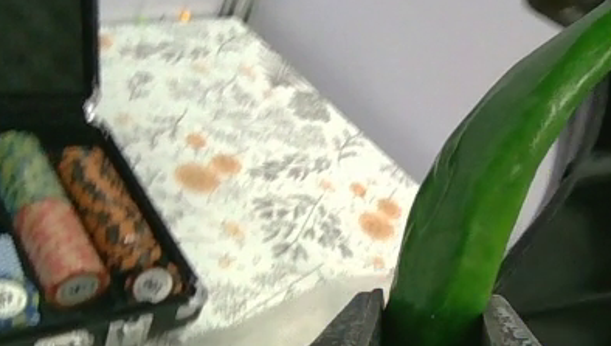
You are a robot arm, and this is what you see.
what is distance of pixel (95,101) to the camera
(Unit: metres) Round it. It's 0.61 metres away.
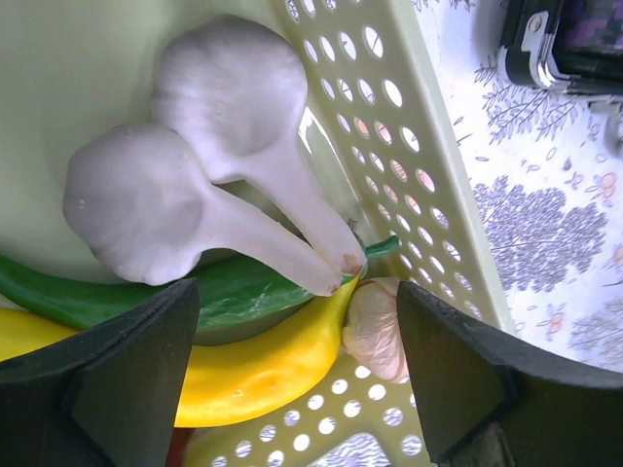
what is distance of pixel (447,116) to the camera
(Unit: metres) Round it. It's 0.11 metres away.
